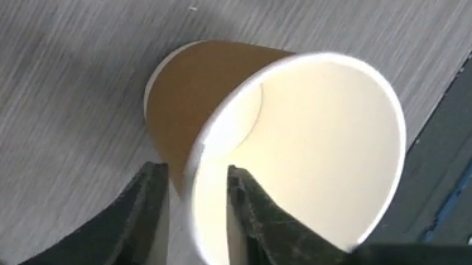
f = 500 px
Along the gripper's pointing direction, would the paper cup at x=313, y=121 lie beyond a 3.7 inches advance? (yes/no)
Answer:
No
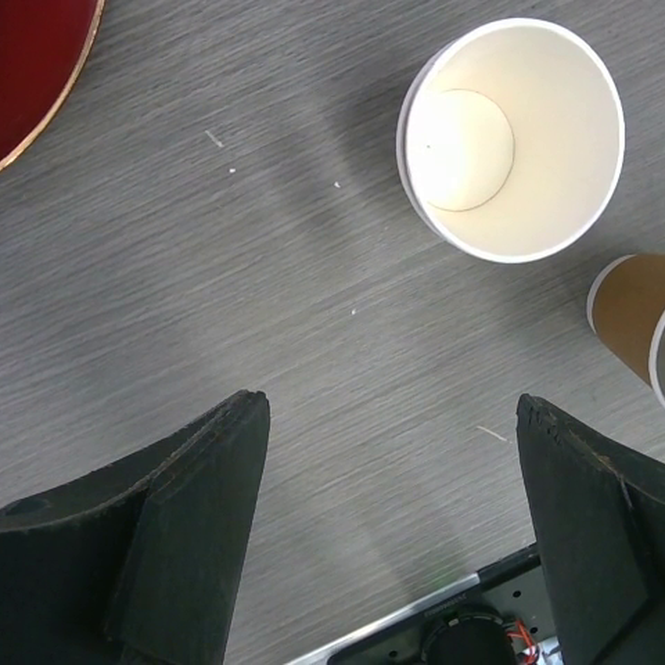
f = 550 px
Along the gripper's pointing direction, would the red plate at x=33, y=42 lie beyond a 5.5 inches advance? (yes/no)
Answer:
Yes
